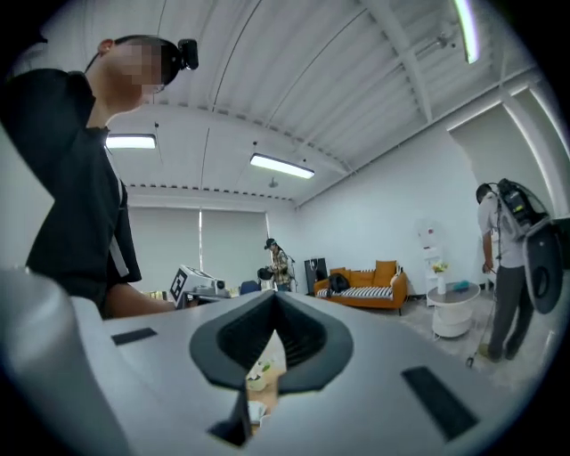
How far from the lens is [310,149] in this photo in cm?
207.1

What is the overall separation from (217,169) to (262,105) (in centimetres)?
142.2

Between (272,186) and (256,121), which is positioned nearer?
(256,121)

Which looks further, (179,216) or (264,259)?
(264,259)

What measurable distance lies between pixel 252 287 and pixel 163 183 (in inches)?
111.79

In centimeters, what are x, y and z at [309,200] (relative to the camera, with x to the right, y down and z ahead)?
(87.3, -71.8, 376.3)

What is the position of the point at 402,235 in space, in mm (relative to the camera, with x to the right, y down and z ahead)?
(2131, 171, 1838)

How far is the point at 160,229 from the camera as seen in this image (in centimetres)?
236.1

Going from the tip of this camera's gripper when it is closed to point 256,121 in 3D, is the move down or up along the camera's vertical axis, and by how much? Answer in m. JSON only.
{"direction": "up", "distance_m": 1.445}

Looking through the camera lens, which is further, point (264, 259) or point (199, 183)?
point (264, 259)

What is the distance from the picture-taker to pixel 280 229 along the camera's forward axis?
147.63 inches

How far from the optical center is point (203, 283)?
224 mm

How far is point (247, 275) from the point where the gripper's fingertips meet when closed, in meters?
3.282

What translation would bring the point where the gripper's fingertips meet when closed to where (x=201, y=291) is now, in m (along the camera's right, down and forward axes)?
(-0.127, 0.062, 0.094)

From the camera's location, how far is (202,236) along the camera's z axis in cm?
280.9

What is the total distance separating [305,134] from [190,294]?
7.576 feet

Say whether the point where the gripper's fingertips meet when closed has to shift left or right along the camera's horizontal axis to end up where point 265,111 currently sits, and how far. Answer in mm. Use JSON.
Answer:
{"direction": "left", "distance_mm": 160}

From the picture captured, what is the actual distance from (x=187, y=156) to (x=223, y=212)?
162.0cm

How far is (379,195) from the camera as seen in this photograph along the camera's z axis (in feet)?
7.200

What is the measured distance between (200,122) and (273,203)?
2770 mm

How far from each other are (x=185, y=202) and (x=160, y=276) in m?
1.700

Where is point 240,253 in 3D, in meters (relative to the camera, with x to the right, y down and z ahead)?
(-0.949, 0.672, 3.145)

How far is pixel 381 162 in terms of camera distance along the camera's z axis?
6.950 ft

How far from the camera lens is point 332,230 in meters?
3.116

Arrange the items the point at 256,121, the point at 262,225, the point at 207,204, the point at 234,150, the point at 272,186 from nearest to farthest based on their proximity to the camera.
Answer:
the point at 256,121
the point at 234,150
the point at 272,186
the point at 207,204
the point at 262,225

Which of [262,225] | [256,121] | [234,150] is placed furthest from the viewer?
[262,225]

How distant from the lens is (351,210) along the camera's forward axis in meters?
2.717
